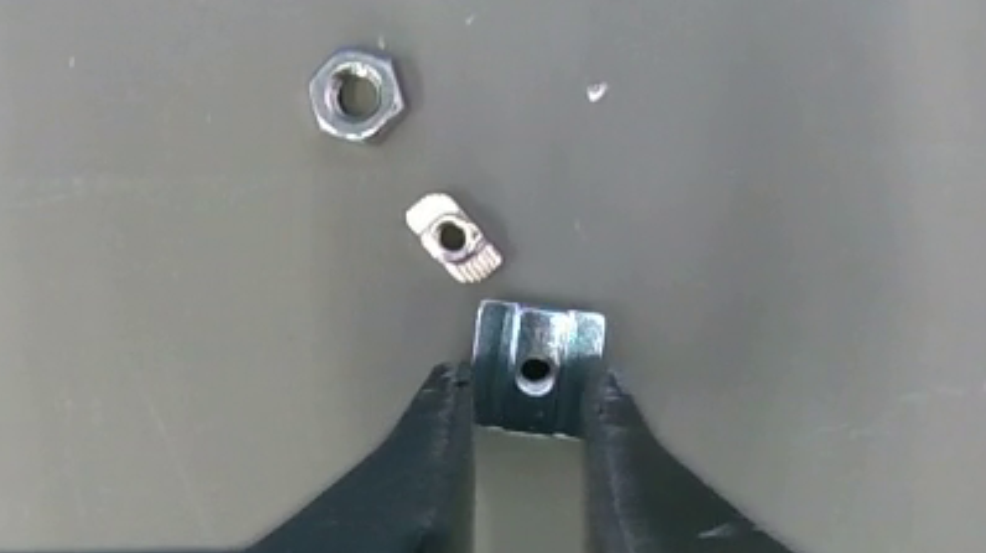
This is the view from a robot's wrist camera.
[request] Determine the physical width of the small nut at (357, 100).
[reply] 0.6 inches
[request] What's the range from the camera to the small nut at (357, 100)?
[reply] 6.0 inches
